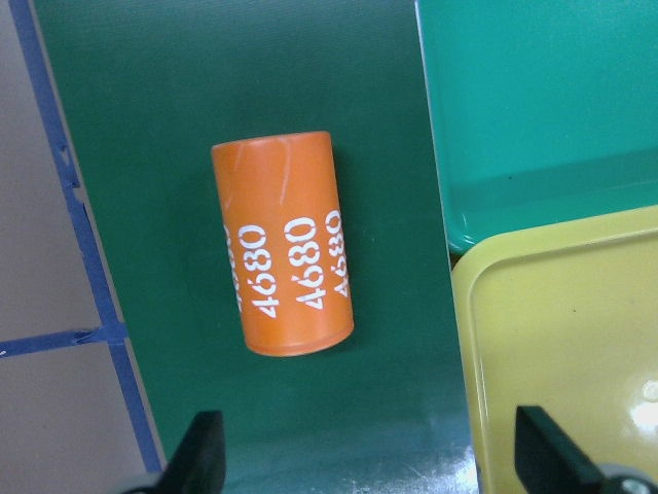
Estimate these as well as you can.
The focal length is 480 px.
Prompt: how long is the orange plastic cylinder near (278, 179)
A: 16.2 cm
B: 8.0 cm
Response: B

Prompt: Does the orange plastic cylinder near (278, 179) measure wider than 2 cm across?
A: Yes
B: No
Response: A

Prompt: Estimate depth: the orange plastic cylinder near (278, 179).
A: 28.2 cm
B: 16.5 cm
Response: B

